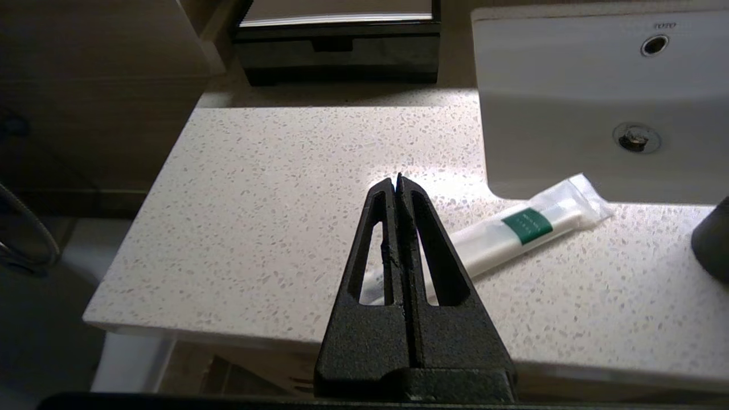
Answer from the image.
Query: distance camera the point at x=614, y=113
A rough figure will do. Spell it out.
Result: fifty-four centimetres
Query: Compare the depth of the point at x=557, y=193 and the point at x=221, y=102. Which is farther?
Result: the point at x=221, y=102
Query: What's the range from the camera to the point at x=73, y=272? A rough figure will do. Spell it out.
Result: sixty-three centimetres
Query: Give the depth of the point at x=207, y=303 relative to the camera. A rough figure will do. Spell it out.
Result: twenty-eight centimetres
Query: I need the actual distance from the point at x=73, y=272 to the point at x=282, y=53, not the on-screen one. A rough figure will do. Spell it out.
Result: fifty-five centimetres
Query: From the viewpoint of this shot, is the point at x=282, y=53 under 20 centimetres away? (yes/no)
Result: no
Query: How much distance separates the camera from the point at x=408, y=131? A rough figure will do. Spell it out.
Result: thirty-six centimetres
